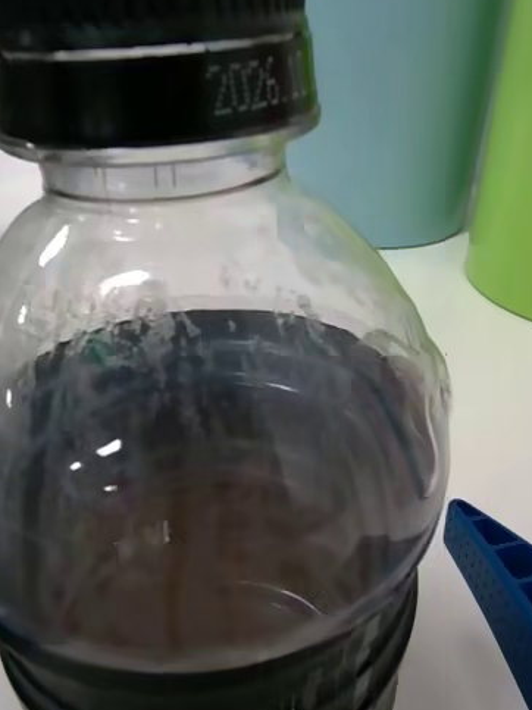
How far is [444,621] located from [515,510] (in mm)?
59

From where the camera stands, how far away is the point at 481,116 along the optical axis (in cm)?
39.0

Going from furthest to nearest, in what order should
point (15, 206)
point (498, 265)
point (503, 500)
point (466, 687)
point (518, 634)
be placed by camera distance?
point (15, 206) → point (498, 265) → point (503, 500) → point (466, 687) → point (518, 634)

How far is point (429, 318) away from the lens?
1.127ft

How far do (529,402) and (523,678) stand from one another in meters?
0.194

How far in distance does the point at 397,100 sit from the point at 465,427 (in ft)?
0.716

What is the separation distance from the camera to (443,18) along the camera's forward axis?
0.341 m

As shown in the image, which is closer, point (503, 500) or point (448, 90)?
point (503, 500)

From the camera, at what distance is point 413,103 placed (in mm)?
368

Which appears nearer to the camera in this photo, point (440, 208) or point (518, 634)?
point (518, 634)

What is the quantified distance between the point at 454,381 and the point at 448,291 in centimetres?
9.7

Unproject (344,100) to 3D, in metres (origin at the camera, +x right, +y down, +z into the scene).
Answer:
(0.050, -0.163, 0.375)

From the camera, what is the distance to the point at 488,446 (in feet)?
0.829

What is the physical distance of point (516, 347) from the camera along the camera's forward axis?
12.50 inches

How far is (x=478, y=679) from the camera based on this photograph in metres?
0.170

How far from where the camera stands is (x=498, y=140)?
328 millimetres

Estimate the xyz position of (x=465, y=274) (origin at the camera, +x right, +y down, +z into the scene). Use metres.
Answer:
(0.131, -0.054, 0.392)
